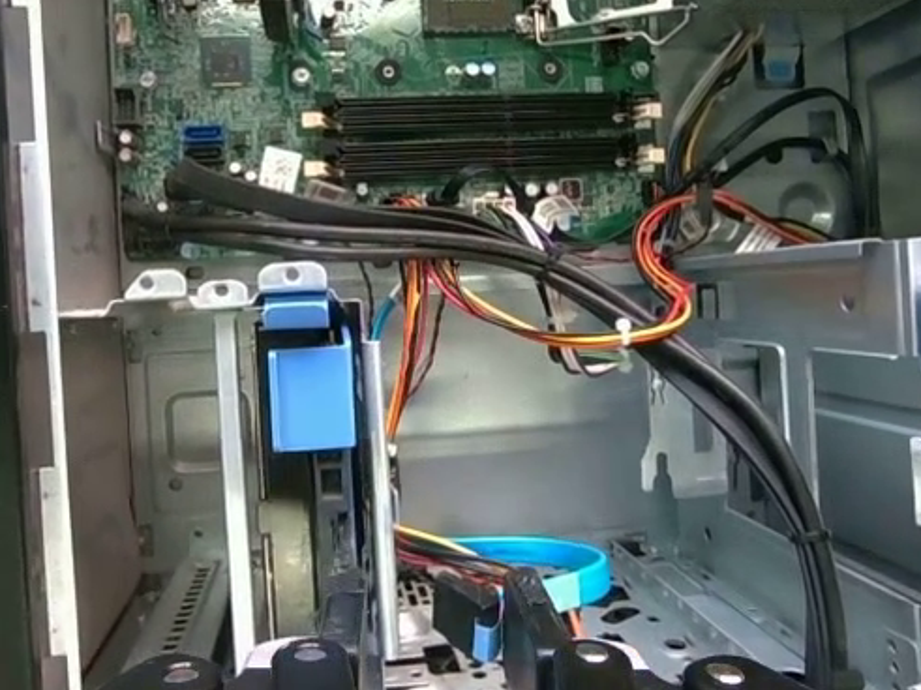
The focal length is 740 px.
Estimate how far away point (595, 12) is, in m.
0.342
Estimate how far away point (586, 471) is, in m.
0.363
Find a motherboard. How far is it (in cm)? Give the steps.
Pixel: (321, 40)
Endpoints: (111, 39), (634, 39)
Size in pixels = 634 - 111 = 523 px
Actual size: about 23.3 cm
Depth = focal length * actual size / size in pixels = 740 * 23.3 / 523 = 33.0 cm
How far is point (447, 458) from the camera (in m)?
0.355
